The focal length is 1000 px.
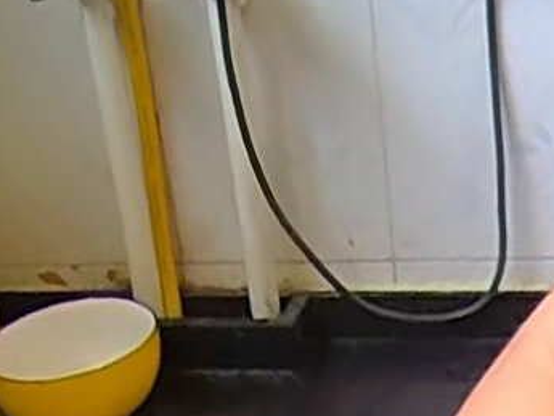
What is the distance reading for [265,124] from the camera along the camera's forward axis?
0.800m

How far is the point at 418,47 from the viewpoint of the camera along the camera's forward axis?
78.4cm

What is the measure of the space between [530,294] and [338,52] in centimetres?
26.6

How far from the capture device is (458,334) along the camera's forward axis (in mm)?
844

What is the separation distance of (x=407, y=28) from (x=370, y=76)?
0.167 feet

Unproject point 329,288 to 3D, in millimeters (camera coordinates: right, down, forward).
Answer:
(48, 72, 901)

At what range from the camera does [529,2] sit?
74.9cm

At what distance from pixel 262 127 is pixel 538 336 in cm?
48.0

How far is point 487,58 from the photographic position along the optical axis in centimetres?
80.1

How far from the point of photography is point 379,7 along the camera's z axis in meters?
0.772

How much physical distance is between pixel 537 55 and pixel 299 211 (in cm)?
23.9

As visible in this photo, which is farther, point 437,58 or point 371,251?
point 371,251

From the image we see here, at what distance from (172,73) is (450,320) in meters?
0.313

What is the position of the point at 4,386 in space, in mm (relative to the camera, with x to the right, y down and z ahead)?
(-201, 131, 755)

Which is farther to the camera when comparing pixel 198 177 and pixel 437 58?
pixel 198 177

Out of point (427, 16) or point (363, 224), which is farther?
point (363, 224)

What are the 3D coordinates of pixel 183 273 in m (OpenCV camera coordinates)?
(-0.085, 0.060, 0.924)

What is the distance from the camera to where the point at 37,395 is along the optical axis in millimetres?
752

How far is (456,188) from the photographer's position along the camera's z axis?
0.841m

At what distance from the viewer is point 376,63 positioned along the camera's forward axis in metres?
0.798
